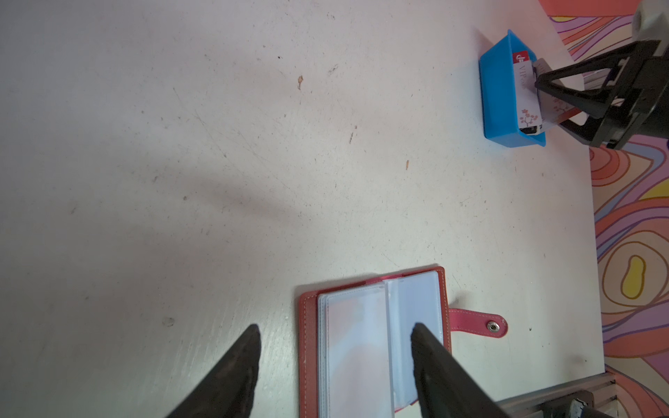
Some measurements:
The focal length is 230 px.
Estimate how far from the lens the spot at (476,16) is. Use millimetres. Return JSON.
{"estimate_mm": 338}
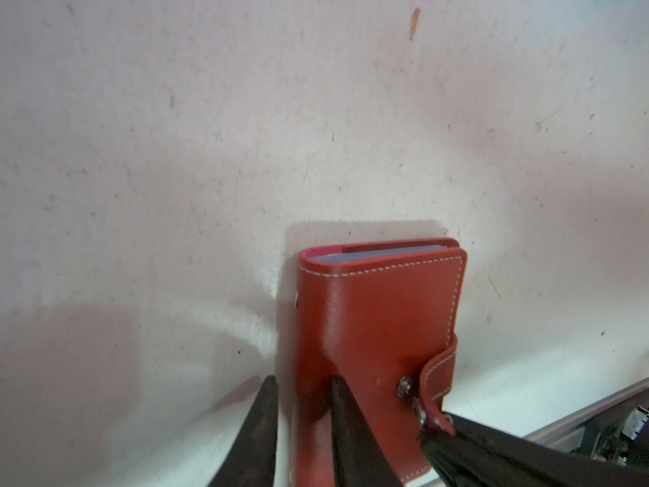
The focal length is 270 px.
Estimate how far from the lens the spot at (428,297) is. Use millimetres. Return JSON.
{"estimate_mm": 108}
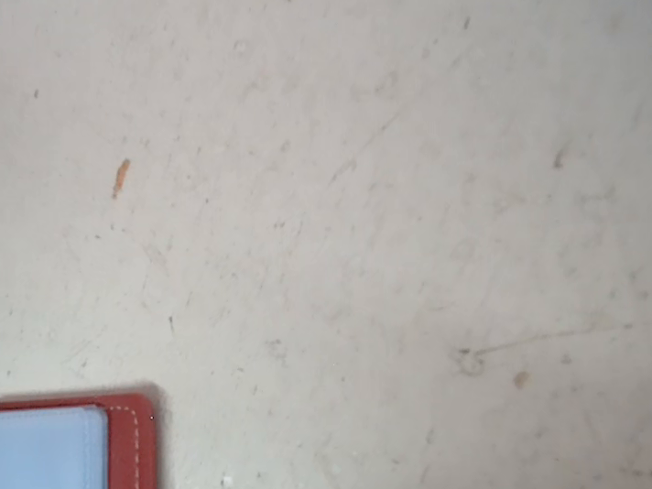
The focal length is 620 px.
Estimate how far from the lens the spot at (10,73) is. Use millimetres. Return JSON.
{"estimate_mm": 179}
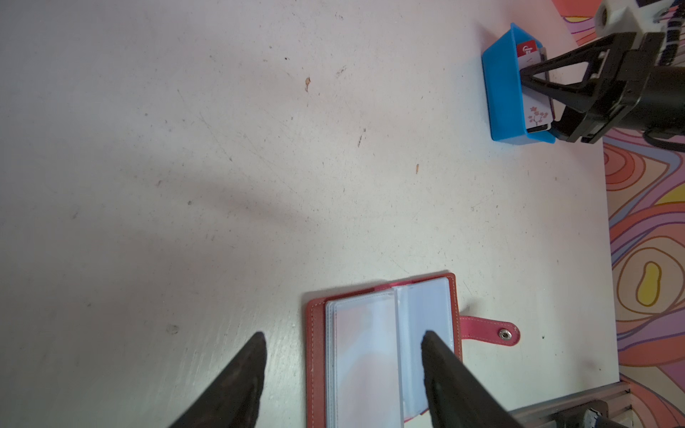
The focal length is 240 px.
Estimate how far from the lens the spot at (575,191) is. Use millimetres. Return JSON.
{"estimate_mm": 463}
